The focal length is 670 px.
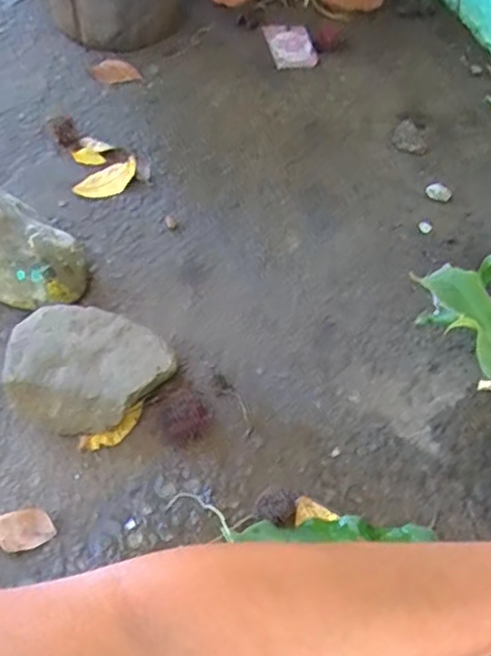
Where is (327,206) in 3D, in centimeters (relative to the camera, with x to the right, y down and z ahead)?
(11.3, -16.7, 92.8)

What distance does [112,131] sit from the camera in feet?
3.22

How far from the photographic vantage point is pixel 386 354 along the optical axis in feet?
2.62

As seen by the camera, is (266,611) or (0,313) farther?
(0,313)

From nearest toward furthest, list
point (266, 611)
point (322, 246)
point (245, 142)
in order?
1. point (266, 611)
2. point (322, 246)
3. point (245, 142)

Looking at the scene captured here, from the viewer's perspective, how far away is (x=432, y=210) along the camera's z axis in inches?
37.08

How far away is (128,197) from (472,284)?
2.035 feet

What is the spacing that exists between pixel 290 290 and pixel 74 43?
1.867ft

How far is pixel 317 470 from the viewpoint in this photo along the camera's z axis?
0.71 metres

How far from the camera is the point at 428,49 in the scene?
1.14 meters

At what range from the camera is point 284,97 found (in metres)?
1.06

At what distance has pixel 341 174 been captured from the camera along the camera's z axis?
0.96m

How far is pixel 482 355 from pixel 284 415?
0.39 meters

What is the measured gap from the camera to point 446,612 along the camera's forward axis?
24.8 cm

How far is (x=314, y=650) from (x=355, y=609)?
0.02 m

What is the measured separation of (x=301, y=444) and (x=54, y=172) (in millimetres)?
513

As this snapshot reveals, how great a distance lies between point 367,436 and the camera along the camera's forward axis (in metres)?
0.73

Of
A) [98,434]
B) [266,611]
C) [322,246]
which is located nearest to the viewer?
[266,611]

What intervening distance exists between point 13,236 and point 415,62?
72.8 cm

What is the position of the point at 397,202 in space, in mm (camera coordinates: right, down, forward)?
(211, -174, 937)

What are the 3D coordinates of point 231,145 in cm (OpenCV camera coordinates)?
(-2.0, -26.4, 98.6)

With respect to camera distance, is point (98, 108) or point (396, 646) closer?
point (396, 646)

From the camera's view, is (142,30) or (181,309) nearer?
(181,309)
